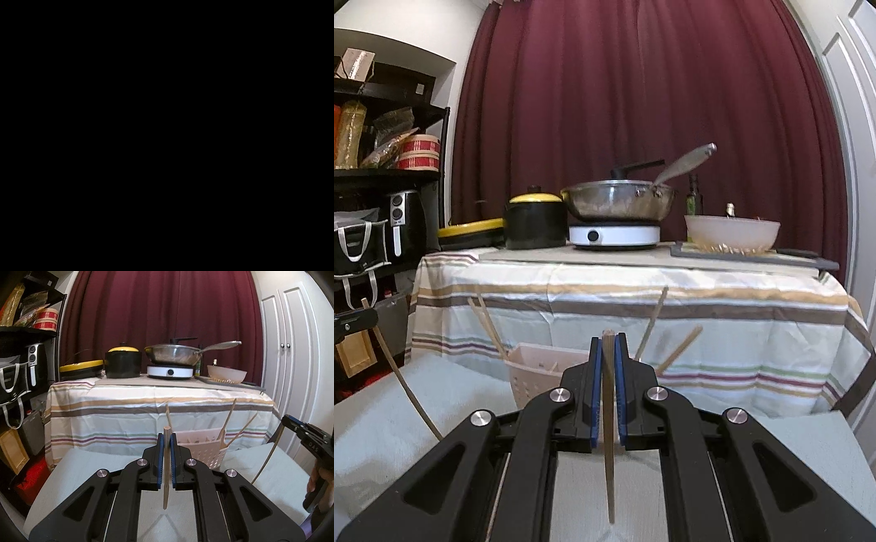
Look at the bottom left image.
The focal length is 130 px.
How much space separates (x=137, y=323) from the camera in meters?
0.853

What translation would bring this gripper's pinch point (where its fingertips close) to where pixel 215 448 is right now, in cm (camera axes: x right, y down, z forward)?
(13.7, 8.7, 20.5)

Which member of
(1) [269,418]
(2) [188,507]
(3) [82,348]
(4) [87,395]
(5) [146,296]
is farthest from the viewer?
(3) [82,348]

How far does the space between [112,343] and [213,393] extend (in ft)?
2.759

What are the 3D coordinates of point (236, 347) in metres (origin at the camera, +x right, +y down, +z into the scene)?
(0.610, -0.513, 0.942)

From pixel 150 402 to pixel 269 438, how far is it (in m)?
0.721

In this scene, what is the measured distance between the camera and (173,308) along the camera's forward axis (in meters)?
0.809

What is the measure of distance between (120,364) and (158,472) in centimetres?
63.9

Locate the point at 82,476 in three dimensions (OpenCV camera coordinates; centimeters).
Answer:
(-27.9, 23.2, 30.6)

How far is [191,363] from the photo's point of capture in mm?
621

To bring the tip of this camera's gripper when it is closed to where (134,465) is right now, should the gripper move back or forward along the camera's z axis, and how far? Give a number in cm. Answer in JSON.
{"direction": "back", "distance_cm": 5.4}

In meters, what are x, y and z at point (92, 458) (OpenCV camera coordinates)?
(-0.285, 0.199, 0.403)

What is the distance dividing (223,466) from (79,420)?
25.09 inches

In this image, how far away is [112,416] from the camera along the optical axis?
1.663 feet

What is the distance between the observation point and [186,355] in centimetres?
56.6

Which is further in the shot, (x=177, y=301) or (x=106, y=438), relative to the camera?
(x=177, y=301)

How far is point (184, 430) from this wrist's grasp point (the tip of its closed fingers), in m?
0.424

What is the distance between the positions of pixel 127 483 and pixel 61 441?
0.710m

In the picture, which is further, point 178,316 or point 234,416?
point 178,316

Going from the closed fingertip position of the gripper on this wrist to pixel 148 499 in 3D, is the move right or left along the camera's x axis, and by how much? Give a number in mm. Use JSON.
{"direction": "left", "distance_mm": 52}

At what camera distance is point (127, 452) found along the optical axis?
56.2cm

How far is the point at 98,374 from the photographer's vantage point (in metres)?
0.668

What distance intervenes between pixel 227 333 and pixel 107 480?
1205 millimetres

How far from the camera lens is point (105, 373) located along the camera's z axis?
2.144 ft

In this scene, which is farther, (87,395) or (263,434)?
(263,434)

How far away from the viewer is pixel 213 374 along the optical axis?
63.3 cm

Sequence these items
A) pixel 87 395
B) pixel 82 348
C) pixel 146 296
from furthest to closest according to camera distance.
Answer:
1. pixel 82 348
2. pixel 146 296
3. pixel 87 395
